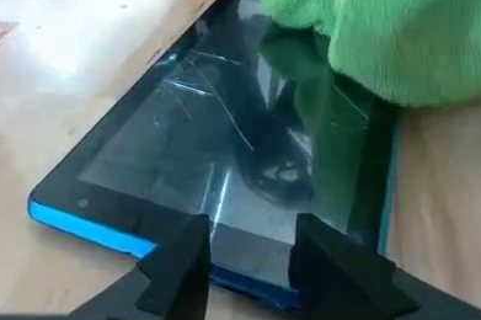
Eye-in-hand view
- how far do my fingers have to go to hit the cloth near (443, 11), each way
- 0.073 m right, 0.058 m up and 0.059 m forward.
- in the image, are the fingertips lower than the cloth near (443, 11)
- Yes.
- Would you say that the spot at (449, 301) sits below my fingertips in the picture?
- Yes.
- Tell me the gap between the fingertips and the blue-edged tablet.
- 0.054 m.
